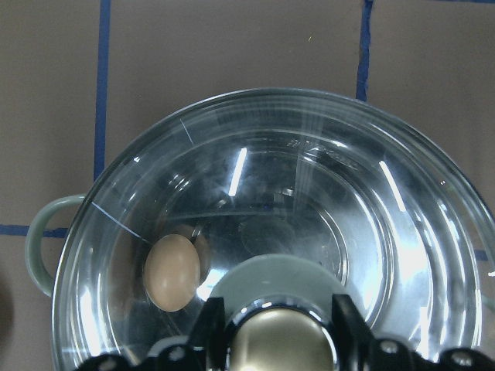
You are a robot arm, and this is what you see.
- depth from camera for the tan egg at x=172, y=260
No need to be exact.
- Measured from the camera, the tan egg at x=172, y=260 is 0.27m away.
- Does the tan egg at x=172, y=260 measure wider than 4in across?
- No.
